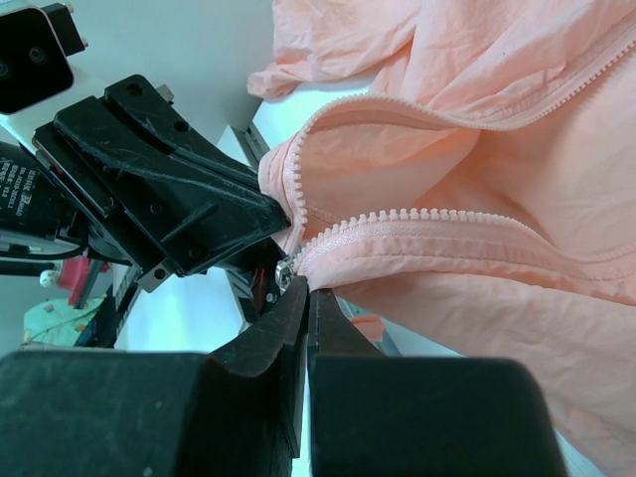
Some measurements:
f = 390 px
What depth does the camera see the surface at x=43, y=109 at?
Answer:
about 19.6 centimeters
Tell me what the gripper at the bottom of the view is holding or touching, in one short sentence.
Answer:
Its fingertips are at the lower end of the open zipper on the pink fabric.
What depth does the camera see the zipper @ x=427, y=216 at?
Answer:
about 14.9 centimeters
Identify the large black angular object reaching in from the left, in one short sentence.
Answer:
It is another robotic gripper.
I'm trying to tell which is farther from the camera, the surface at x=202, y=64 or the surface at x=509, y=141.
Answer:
the surface at x=202, y=64
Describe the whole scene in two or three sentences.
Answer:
A pale pink fabric item with an open zipper is spread over a light surface. Black gripper fingers reach in from the bottom edge to the zipper, and another black robotic gripper is at the fabric from the left. A patterned light green item is partly visible in the background at the lower left.
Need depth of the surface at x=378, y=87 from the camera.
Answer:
about 40.1 centimeters
